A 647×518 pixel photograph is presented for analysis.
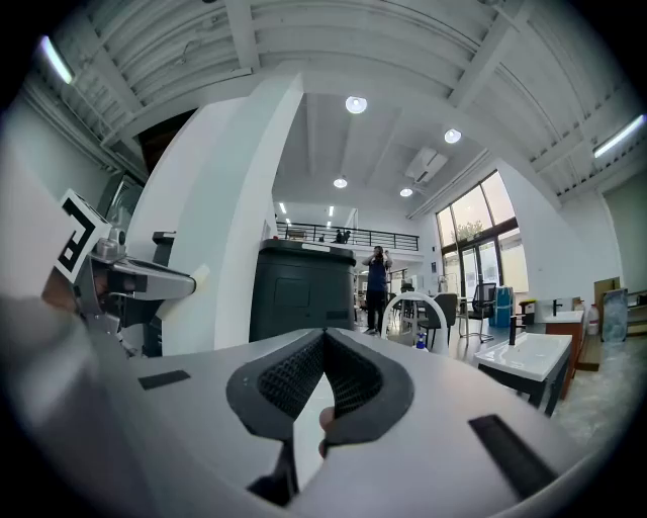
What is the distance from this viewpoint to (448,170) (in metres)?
4.034

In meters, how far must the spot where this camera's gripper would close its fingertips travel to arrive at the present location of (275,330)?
0.614

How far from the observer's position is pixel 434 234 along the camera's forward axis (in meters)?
5.462

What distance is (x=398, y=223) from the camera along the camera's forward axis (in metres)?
6.463

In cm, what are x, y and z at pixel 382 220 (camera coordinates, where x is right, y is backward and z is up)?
(258.8, -648.4, 157.9)

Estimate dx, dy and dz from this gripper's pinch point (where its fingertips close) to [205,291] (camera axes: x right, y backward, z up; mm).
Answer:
(-314, -238, -46)

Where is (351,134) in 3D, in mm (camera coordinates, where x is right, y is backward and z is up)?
(835, -4022, 3814)

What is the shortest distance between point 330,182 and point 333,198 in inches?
27.63

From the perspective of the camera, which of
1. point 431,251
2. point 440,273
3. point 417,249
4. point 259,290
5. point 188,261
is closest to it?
point 188,261

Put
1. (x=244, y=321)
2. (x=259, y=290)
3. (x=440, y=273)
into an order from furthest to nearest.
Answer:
(x=440, y=273), (x=259, y=290), (x=244, y=321)

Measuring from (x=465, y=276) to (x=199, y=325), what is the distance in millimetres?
6288

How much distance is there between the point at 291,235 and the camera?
6392 millimetres

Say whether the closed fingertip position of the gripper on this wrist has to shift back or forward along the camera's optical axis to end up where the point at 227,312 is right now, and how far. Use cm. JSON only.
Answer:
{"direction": "forward", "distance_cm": 28.9}

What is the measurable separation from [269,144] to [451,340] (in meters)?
3.588

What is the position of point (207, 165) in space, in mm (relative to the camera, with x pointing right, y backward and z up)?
(-430, -432, 331)

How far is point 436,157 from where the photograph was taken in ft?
12.442

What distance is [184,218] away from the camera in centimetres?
38.2

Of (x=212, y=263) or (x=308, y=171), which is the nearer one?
(x=212, y=263)

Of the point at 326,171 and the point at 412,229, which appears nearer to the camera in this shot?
the point at 326,171

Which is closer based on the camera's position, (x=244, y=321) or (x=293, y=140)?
(x=244, y=321)

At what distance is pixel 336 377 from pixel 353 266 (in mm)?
772

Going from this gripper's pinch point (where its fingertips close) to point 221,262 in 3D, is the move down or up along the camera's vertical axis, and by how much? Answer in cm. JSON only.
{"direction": "up", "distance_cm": 3.3}

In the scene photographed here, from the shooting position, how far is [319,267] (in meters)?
0.730

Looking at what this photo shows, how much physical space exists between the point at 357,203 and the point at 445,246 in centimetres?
401.1

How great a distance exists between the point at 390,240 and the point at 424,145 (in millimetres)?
3911

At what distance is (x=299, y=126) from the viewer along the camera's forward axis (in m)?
3.969

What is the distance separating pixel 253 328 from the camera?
2.021 ft
